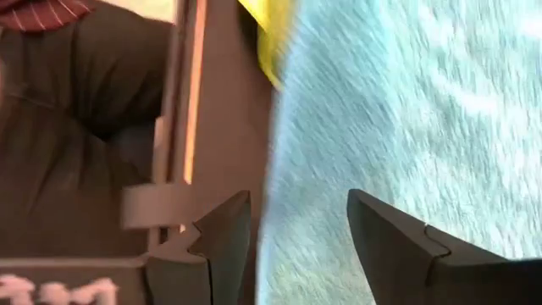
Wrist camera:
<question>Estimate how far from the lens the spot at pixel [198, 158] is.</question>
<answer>0.164 m</answer>
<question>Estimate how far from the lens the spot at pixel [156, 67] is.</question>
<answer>0.560 m</answer>
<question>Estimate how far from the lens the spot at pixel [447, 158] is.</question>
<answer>0.141 m</answer>
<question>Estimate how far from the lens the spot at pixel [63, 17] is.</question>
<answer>0.478 m</answer>
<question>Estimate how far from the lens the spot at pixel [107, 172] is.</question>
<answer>0.485 m</answer>
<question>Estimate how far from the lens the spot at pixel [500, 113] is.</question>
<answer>0.144 m</answer>
